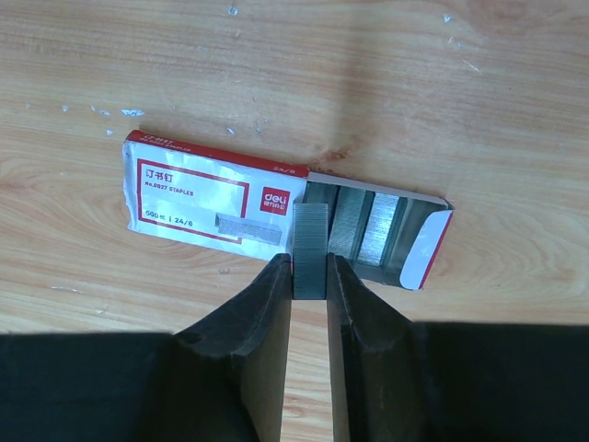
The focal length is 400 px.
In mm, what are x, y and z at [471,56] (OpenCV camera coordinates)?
(58, -54, 126)

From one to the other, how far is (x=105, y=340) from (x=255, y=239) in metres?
0.121

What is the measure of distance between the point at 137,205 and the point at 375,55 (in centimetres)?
10.5

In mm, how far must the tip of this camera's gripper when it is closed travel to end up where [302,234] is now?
18

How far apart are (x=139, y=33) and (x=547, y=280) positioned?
185mm

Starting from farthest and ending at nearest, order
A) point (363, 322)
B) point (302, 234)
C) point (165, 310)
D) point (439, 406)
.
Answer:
point (165, 310)
point (302, 234)
point (363, 322)
point (439, 406)

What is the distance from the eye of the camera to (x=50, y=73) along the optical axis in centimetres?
14.8

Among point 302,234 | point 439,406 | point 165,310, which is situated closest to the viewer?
point 439,406

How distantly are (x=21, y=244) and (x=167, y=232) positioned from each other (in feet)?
0.269

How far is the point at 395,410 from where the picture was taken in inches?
1.74

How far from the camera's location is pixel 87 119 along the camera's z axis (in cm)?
15.4

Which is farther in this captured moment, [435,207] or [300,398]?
[300,398]

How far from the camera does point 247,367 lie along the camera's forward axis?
0.061 m

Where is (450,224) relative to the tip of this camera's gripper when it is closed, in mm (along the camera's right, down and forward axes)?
(63, -16, 5)

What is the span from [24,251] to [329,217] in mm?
147

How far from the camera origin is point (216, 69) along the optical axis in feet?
0.457

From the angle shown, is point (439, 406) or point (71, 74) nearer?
point (439, 406)

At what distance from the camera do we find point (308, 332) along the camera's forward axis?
191 millimetres

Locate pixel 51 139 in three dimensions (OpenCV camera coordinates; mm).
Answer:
(-97, -33, 160)

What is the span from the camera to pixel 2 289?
204 mm

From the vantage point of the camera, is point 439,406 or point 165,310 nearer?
point 439,406

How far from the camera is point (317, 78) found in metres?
0.136

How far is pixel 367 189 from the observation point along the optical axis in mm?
147

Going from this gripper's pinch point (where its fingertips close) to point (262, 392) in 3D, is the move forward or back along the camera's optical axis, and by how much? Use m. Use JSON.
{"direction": "back", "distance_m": 0.071}

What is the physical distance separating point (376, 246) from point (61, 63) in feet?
0.450

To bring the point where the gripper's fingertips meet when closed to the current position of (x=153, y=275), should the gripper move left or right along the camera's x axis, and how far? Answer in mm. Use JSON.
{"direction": "left", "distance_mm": 65}

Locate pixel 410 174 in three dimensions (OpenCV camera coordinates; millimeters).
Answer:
(44, -18, 148)
